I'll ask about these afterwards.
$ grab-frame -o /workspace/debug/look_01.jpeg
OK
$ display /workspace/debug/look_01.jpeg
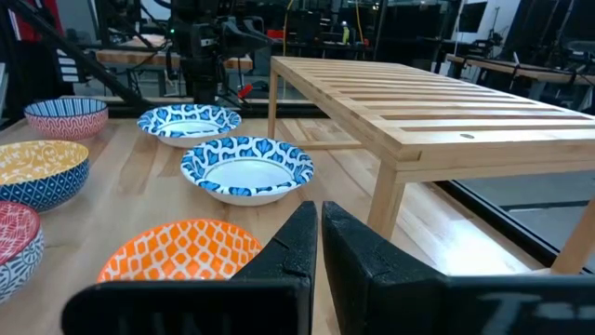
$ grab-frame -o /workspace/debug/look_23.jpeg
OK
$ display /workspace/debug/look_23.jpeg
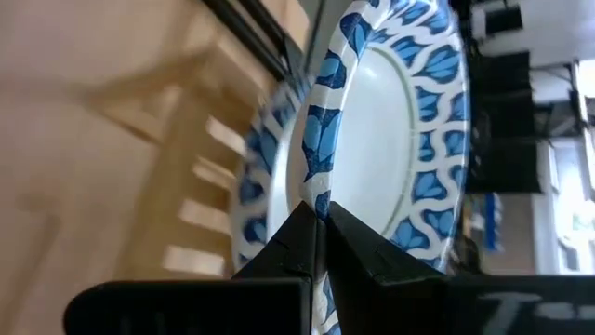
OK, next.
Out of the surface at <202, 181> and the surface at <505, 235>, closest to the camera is the surface at <202, 181>.
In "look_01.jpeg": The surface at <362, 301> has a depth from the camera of 6.7 centimetres.
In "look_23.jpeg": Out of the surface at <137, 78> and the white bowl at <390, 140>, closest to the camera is the white bowl at <390, 140>.
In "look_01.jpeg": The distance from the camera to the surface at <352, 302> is 7.4 centimetres.
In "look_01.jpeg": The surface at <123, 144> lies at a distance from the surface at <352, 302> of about 49.2 centimetres.
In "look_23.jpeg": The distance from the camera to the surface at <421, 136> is 19.6 centimetres.
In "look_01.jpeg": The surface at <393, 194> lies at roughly 19.1 centimetres from the camera.
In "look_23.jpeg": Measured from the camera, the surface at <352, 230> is 8.2 centimetres away.
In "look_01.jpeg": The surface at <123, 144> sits 47.0 centimetres from the camera.
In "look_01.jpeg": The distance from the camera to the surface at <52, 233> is 29.3 centimetres.
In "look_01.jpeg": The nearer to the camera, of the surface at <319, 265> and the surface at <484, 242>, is the surface at <319, 265>.
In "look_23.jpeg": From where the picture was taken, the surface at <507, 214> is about 432.1 centimetres away.
